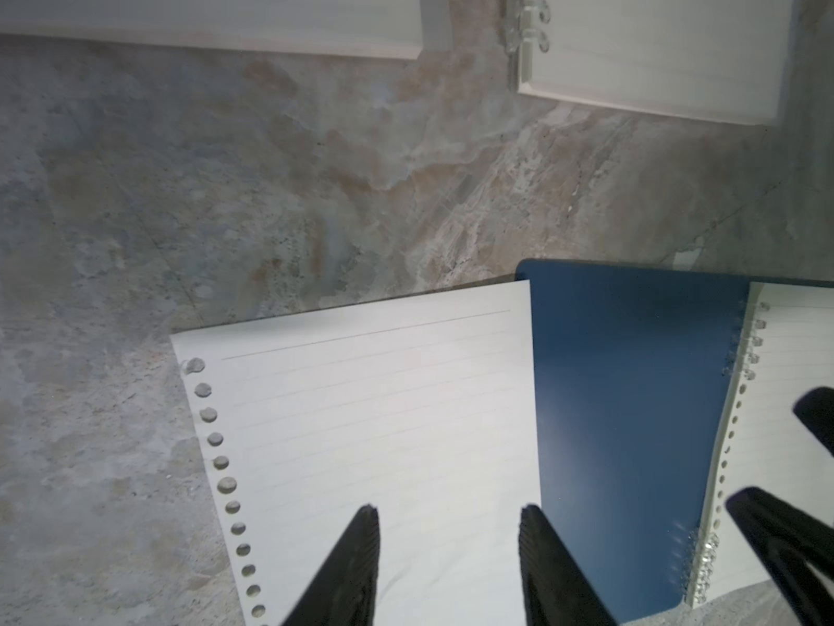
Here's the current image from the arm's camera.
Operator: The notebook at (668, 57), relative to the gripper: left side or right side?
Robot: right
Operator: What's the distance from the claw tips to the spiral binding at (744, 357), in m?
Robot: 0.225 m
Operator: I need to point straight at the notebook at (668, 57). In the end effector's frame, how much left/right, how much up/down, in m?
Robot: 0.102 m to the right; 0.116 m up
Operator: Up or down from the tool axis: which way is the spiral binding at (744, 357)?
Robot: down
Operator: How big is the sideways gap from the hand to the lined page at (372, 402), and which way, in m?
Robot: 0.034 m to the left
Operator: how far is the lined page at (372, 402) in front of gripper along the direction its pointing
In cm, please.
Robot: 6.2 cm
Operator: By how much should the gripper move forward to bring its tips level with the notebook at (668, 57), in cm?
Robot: 13.2 cm
